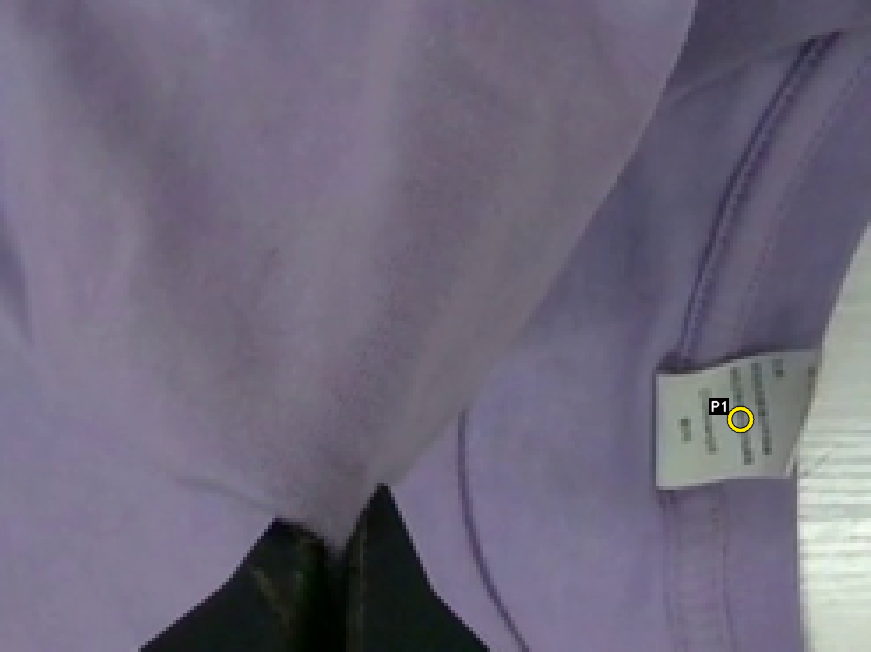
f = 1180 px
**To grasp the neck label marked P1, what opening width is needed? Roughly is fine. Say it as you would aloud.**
three centimetres

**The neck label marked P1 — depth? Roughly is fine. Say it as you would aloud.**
twenty-four centimetres

